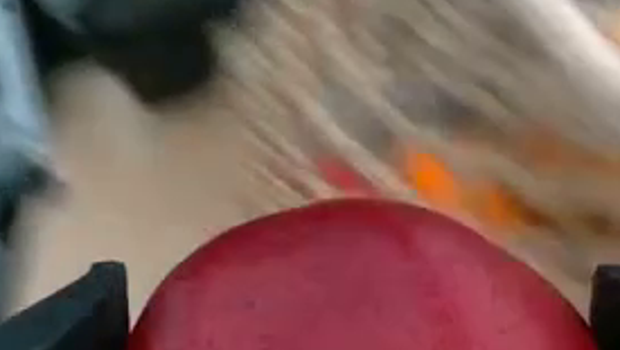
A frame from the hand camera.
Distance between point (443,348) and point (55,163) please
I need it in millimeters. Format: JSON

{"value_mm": 517}

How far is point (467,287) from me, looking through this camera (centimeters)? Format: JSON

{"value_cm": 8.7}

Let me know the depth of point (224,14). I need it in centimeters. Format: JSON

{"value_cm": 65.7}

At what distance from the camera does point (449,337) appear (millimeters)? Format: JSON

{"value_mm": 82}

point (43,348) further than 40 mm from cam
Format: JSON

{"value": true}

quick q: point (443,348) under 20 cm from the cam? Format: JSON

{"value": true}

